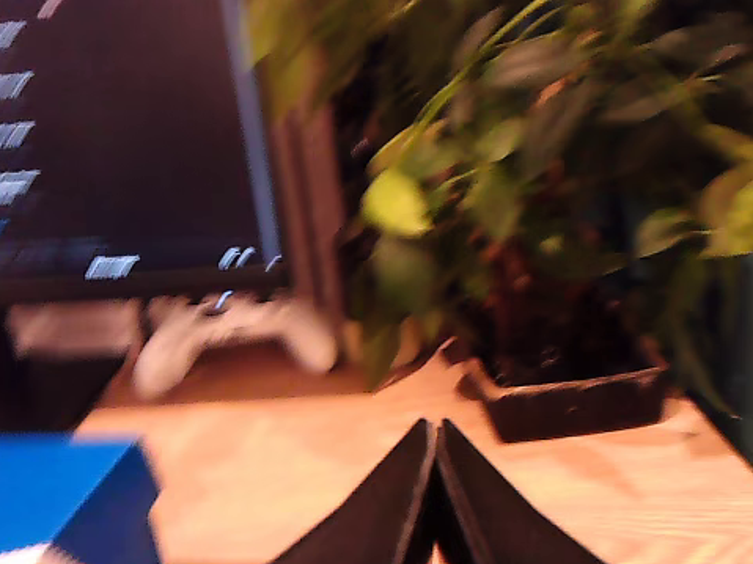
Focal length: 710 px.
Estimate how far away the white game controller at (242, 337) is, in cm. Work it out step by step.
Physical size ≈ 15.0 cm
Opposite edges: (142, 352), (328, 325)
Size in the image = √((328 − 142)² + (352 − 325)²) = 188 px
Distance from the camera = focal length × physical size / size in the image = 710 × 15.0 / 188 = 56.6 cm
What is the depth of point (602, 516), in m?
0.408
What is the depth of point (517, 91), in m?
0.391
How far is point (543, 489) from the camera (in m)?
0.433
